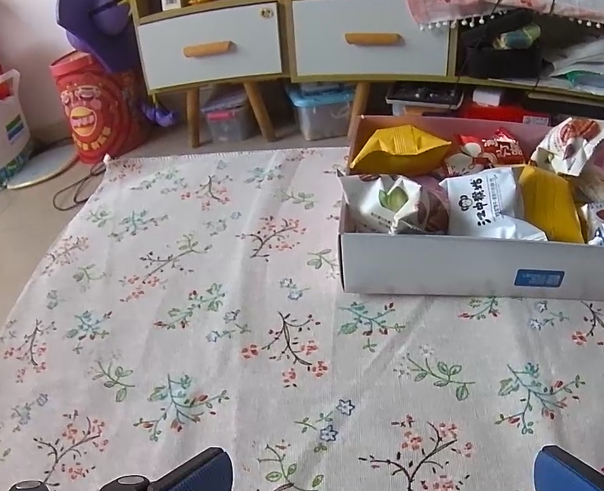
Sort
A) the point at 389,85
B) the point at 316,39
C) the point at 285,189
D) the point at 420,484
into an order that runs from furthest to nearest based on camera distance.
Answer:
the point at 389,85, the point at 316,39, the point at 285,189, the point at 420,484

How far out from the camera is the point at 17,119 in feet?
4.62

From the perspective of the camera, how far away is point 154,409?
257mm

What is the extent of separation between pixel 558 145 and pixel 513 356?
204mm

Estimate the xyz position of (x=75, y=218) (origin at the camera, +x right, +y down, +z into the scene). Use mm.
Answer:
(-236, -37, 454)

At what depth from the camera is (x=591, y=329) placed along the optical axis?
25.4cm

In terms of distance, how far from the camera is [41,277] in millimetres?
381

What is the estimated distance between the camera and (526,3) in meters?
0.93

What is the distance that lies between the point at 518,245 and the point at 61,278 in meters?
0.36

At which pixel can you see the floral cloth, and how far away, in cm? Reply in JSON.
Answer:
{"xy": [194, 312], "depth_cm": 31.7}

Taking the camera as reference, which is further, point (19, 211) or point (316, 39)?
point (19, 211)

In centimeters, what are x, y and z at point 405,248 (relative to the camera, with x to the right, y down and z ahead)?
(6.1, 0.1, 27.6)

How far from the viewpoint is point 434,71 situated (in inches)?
42.38

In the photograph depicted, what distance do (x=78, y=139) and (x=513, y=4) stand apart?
1.26 metres

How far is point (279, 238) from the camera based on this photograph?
37.2 cm

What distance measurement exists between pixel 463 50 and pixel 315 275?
37.05 inches

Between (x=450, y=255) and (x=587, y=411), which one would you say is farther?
(x=450, y=255)

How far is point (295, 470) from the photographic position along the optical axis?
215 millimetres

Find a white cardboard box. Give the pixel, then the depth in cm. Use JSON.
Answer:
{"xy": [517, 279], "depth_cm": 27.5}
